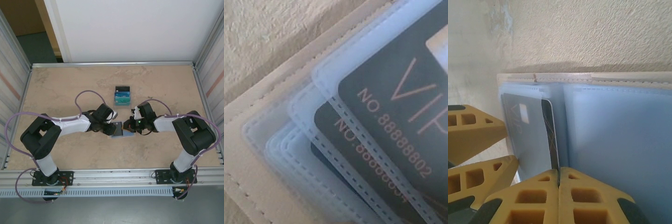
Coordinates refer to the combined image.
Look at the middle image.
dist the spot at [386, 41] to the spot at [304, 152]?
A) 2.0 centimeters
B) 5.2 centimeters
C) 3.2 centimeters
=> C
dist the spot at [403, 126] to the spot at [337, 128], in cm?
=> 1.5 centimeters
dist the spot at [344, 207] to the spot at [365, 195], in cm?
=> 0.6 centimeters
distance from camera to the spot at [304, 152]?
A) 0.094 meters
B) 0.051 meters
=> A
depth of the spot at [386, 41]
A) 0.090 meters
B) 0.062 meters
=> A
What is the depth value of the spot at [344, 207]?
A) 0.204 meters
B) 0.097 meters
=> B
